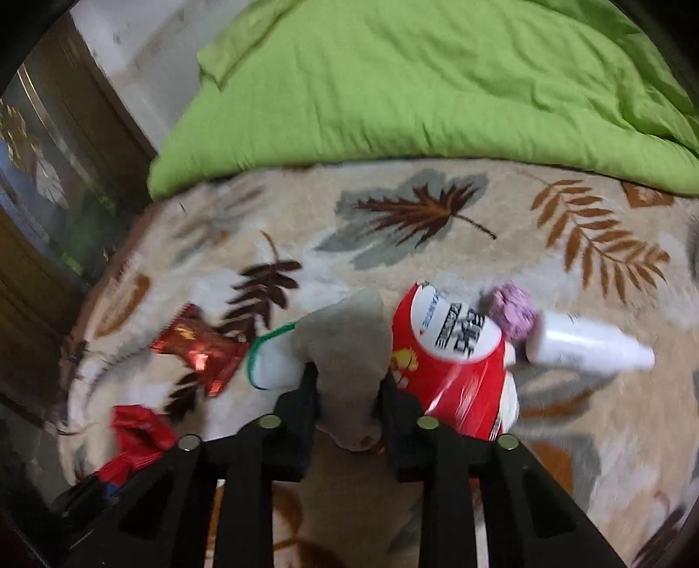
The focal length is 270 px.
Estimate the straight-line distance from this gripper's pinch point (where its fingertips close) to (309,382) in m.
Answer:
0.04

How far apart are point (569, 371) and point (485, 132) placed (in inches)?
9.30

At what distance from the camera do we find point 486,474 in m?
0.06

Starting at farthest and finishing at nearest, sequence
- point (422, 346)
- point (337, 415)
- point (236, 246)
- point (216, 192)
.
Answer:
point (216, 192) > point (236, 246) > point (422, 346) > point (337, 415)

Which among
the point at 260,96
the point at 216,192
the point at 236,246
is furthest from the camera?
the point at 216,192

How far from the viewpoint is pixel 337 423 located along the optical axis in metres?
0.10

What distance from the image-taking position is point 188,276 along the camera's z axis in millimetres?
248

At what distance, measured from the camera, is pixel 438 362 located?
4.71 inches

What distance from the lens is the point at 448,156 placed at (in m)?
0.24

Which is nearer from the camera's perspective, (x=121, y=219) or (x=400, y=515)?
(x=400, y=515)

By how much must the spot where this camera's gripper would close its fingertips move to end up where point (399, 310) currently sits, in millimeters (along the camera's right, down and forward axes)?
(29, -32, 16)

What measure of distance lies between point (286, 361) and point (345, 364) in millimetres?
44

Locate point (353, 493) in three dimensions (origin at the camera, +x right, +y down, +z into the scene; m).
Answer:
(0.004, 0.100, 0.114)

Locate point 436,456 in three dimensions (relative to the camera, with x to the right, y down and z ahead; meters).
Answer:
(0.025, 0.042, 0.061)

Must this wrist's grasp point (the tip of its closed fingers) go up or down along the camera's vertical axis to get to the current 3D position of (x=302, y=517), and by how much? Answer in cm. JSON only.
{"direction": "down", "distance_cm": 8.3}

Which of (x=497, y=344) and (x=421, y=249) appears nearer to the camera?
(x=497, y=344)

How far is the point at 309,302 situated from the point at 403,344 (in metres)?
0.09

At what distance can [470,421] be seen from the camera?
106mm

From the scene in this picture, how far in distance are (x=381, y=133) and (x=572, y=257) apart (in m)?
0.23

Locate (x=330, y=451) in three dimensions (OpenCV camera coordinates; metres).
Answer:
(-0.008, 0.083, 0.132)

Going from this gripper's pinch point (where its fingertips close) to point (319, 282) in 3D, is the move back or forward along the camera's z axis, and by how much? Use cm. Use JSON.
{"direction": "forward", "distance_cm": 7.2}

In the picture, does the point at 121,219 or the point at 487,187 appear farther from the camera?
the point at 121,219

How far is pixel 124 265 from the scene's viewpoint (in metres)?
0.38

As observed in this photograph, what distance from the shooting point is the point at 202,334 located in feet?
0.56

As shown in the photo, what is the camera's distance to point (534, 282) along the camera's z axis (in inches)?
5.69

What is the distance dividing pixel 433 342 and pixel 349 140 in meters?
0.26

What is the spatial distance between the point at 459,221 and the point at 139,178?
42.15 inches
